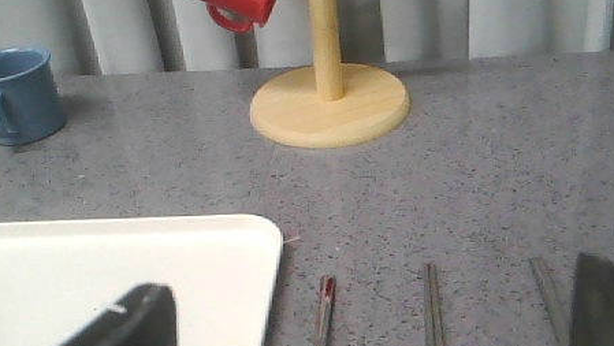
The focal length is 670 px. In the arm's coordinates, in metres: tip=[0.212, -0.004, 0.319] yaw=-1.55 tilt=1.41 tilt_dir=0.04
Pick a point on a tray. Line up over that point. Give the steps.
Tray: pixel (18, 285)
Where the gripper would land: below the image
Offset right in the image ≈ -0.251 m
Offset up in the image ≈ 0.249 m
Image right, in the arm's axes = (cos(yaw), sin(yaw)) = (cos(-1.55), sin(-1.55)) = (0.021, -1.000)
Image up, in the arm's axes = (-sin(yaw), cos(yaw)) = (1.000, 0.021)
Move = offset right × image right + offset up × image up = -0.251 × (0.021, -1.000) + 0.249 × (1.000, 0.021) = (0.244, 0.256) m
Goal = tip + move = (0.212, -0.004) + (0.244, 0.256) = (0.456, 0.252) m
Length of the move = √(0.244² + 0.256²) = 0.354 m
Lined up already (within 0.02 m)? 0.354 ≥ 0.02, so no
